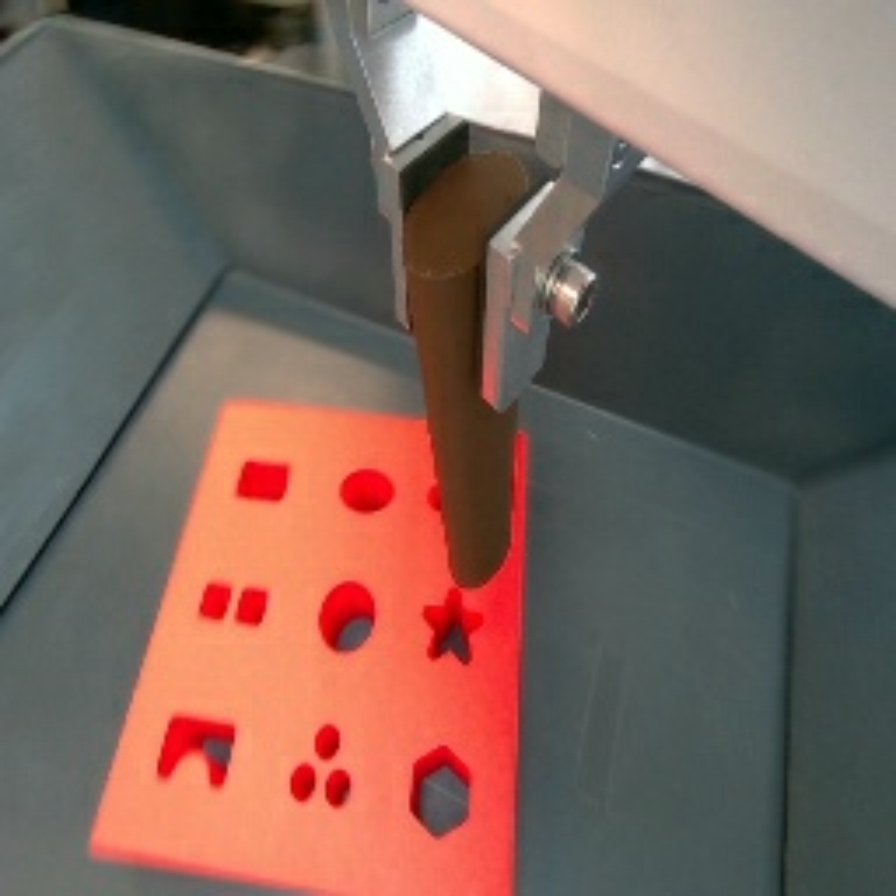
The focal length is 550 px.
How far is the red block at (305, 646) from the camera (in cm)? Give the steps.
Real size ≈ 22.6 cm
Opposite edges: (155, 627), (516, 675)
Size in pixels = √((516 − 155)² + (675 − 627)²) = 364 px
Distance = focal length × real size ÷ size in pixels = 550 × 22.6 ÷ 364 = 34.1 cm
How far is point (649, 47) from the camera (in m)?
0.069
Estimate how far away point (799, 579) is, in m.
0.387
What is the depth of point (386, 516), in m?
0.372
